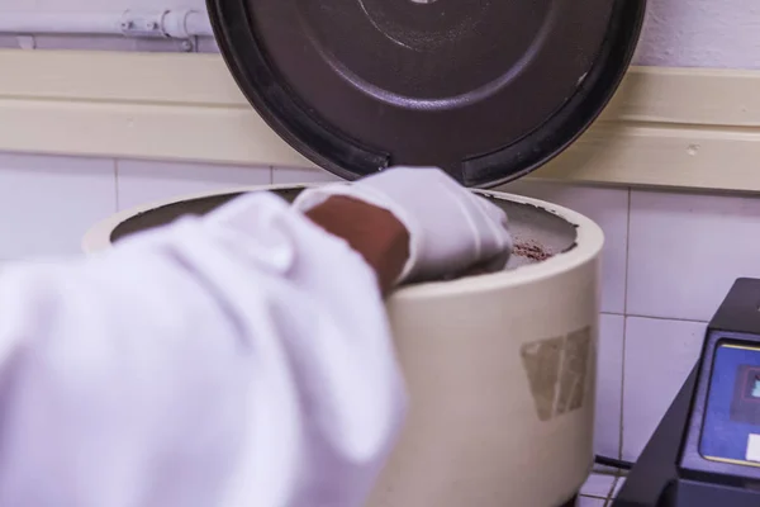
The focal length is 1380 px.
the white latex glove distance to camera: 83.2 centimetres
